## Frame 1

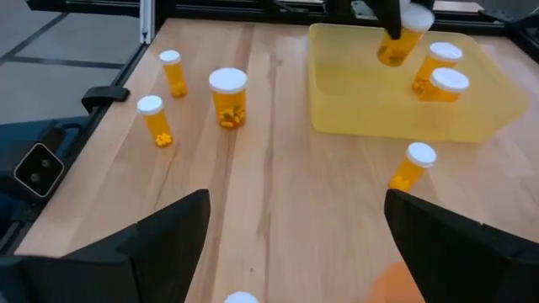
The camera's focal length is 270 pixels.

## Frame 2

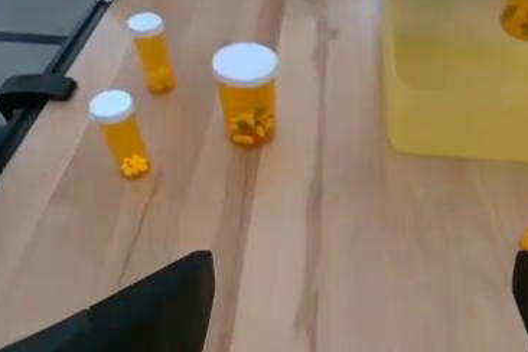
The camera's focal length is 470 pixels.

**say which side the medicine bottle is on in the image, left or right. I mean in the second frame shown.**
Left

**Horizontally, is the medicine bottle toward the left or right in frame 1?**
Left

